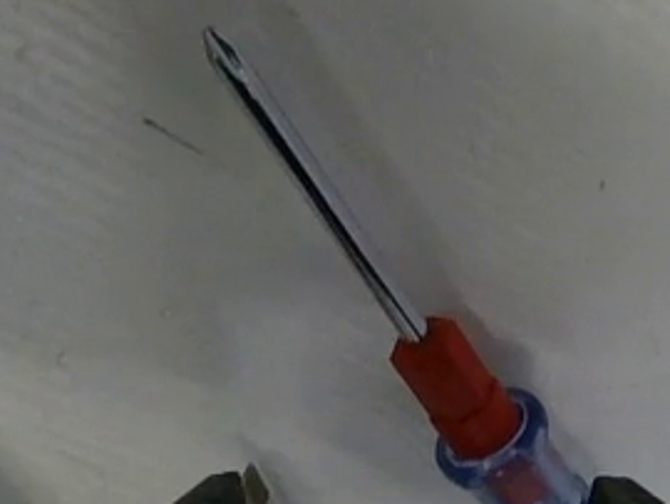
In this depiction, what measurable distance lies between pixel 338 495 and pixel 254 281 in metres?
0.05

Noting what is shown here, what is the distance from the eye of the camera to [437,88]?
0.472 feet

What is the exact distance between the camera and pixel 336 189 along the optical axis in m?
0.15

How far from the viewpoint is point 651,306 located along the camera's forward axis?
0.16 meters

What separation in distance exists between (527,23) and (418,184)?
1.13 inches

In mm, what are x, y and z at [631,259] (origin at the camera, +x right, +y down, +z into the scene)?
(49, 1, 158)

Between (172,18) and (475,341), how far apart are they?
0.229ft

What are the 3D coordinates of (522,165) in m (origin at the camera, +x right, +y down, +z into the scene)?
(0.029, -0.013, 0.150)

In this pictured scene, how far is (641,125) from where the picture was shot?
0.15 meters

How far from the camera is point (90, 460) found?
17.2 centimetres

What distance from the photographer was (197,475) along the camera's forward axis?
0.17 meters

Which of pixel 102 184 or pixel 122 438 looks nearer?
pixel 102 184

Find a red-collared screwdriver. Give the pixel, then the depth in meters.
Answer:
[457, 383], 0.153 meters

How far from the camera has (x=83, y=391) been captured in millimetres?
165

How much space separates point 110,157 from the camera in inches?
5.79

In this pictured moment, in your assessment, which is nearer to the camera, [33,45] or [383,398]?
[33,45]

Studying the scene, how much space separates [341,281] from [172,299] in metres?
0.03
